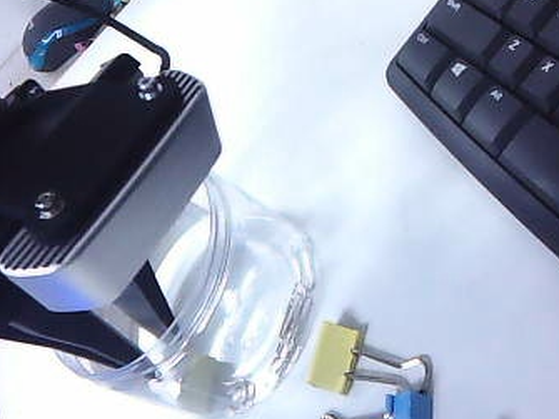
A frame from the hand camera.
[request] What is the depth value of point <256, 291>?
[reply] 0.343 m.
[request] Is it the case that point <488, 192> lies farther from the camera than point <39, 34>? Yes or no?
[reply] No.
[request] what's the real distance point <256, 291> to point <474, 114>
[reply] 0.124 m.
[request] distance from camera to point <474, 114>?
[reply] 0.293 m.
